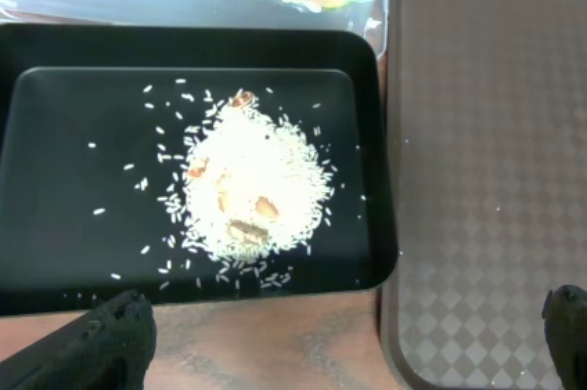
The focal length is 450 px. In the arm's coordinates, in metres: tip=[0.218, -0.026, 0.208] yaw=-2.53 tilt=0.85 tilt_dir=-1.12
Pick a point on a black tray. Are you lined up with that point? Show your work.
Black tray: at (18, 255)
Going straight down, the gripper lands at: (286, 325)
Gap right in the image ≈ -0.171 m
Gap up in the image ≈ 0.040 m
Image right, in the arm's axes = (cos(yaw), sin(yaw)) = (cos(-2.53), sin(-2.53)) = (-0.819, -0.574)
Image up, in the arm's axes = (-sin(yaw), cos(yaw)) = (0.574, -0.819)
Move = gap right × image right + gap up × image up = -0.171 × (-0.819, -0.574) + 0.040 × (0.574, -0.819) = (0.163, 0.065) m
New position = tip + move = (0.218, -0.026) + (0.163, 0.065) = (0.381, 0.039) m
Distance to move = √(0.163² + 0.065²) = 0.175 m
Lined up (within 0.02 m)? 0.175 ≥ 0.02, so no
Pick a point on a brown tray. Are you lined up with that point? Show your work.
Brown tray: at (562, 184)
Going straight down, the gripper lands at: (286, 325)
Gap right in the image ≈ 0.216 m
Gap up in the image ≈ 0.108 m
Image right, in the arm's axes = (cos(yaw), sin(yaw)) = (cos(-2.53), sin(-2.53)) = (-0.819, -0.574)
Image up, in the arm's axes = (-sin(yaw), cos(yaw)) = (0.574, -0.819)
Move = gap right × image right + gap up × image up = 0.216 × (-0.819, -0.574) + 0.108 × (0.574, -0.819) = (-0.115, -0.212) m
New position = tip + move = (0.218, -0.026) + (-0.115, -0.212) = (0.103, -0.238) m
Distance to move = √((-0.115)² + (-0.212)²) = 0.241 m
Lined up (within 0.02 m)? 0.241 ≥ 0.02, so no
